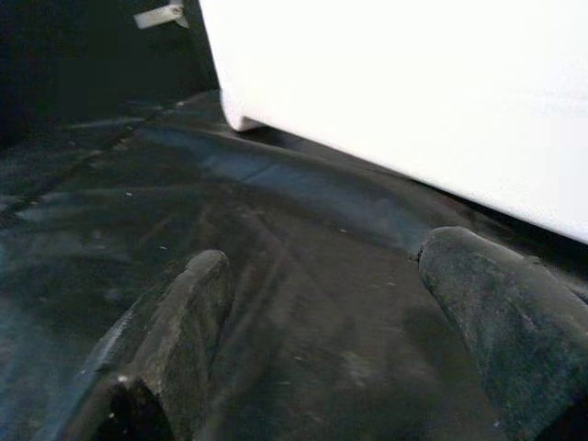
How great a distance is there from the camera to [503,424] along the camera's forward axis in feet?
0.237

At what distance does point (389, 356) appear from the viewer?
179mm

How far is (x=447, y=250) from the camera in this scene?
9.1 cm

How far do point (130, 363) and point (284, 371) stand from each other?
132mm

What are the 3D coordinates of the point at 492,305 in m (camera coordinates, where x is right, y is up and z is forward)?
(0.038, -0.017, 0.073)

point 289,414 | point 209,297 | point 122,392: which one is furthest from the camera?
point 289,414

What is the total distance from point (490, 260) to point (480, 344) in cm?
1.8

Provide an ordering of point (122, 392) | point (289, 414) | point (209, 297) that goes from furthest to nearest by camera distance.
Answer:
1. point (289, 414)
2. point (209, 297)
3. point (122, 392)

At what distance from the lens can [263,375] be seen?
0.178 m

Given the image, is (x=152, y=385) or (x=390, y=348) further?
(x=390, y=348)

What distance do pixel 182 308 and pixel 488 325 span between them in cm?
6.0

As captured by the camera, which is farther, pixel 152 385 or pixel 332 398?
pixel 332 398

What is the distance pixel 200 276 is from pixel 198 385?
0.073ft

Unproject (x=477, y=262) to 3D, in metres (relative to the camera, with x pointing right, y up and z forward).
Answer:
(0.039, -0.009, 0.080)

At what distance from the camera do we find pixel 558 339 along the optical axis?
5.9 cm

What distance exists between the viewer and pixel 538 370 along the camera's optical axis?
0.062 m

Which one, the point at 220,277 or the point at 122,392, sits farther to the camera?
the point at 220,277

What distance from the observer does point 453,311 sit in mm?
90

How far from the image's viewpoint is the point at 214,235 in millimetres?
277

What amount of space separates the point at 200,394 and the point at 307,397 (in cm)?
10.1

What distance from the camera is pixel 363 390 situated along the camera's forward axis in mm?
166

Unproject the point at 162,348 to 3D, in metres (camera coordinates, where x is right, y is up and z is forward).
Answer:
(-0.022, -0.022, 0.062)

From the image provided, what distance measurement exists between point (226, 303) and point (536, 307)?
0.070 metres
